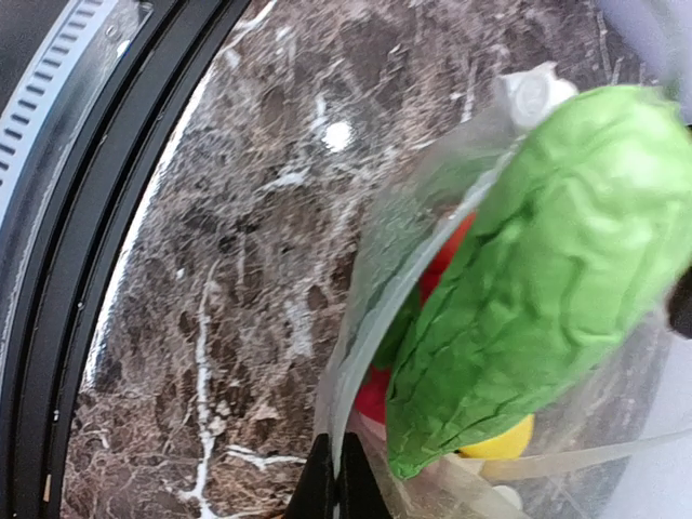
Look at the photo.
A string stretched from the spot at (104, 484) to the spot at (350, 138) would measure 30.5 cm.
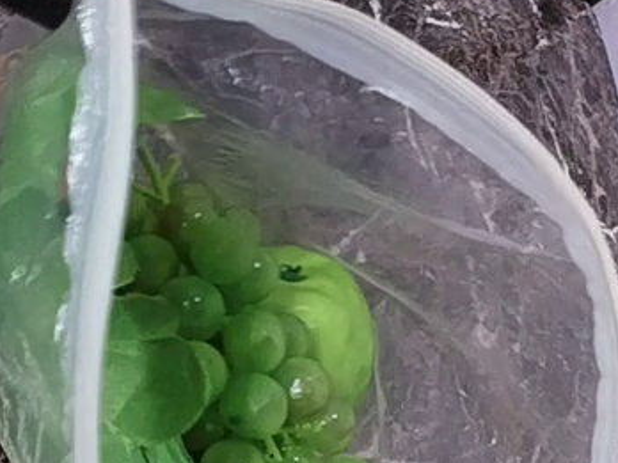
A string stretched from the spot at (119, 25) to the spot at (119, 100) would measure 1.4 cm.
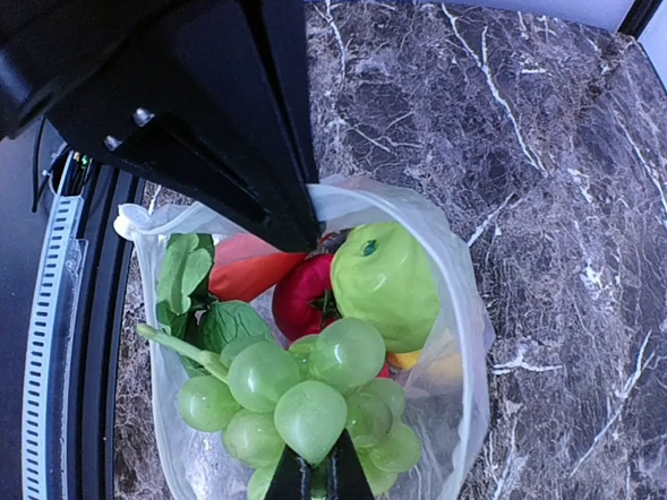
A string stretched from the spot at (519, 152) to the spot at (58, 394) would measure 54.1 cm.
